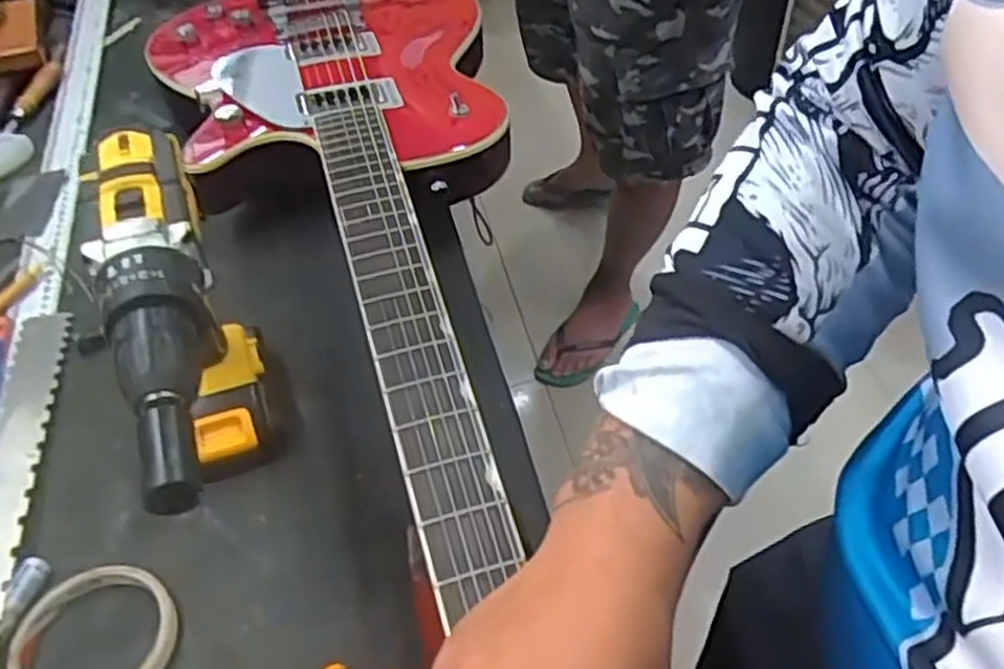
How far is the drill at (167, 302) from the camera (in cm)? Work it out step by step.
Edge pixels: (106, 134), (199, 499)
Real size ≈ 21.0 cm
Size in the image = √((199 − 106)² + (499 − 134)²) = 377 px
Focal length ≈ 820 px
Depth = focal length × real size ÷ size in the image = 820 × 21.0 ÷ 377 = 45.7 cm
